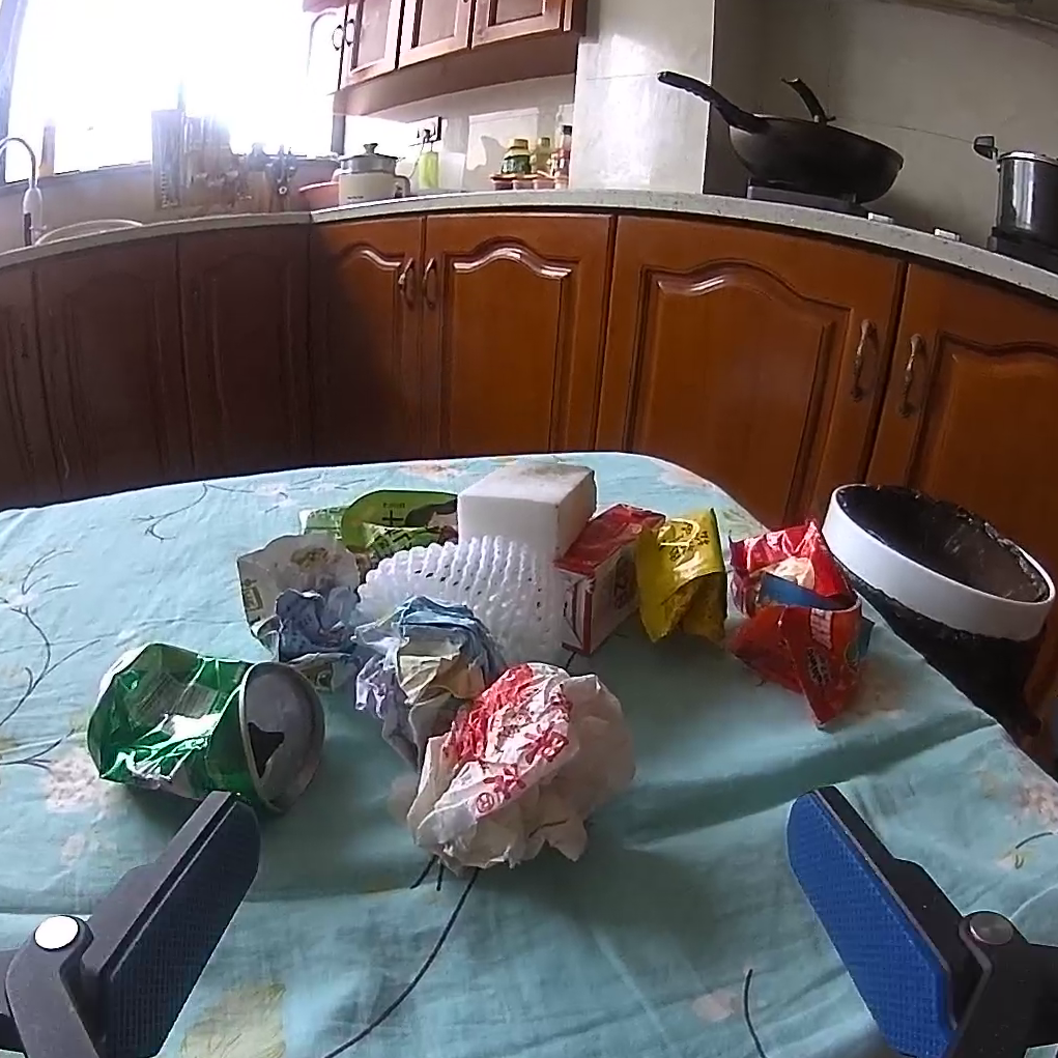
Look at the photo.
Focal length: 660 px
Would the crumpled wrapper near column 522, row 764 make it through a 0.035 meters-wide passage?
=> No.
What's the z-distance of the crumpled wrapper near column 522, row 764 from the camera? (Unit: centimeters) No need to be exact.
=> About 22 centimeters.
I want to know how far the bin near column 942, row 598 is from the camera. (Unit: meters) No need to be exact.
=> About 0.38 meters.
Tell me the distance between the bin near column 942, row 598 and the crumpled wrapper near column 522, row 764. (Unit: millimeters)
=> About 327 millimeters.
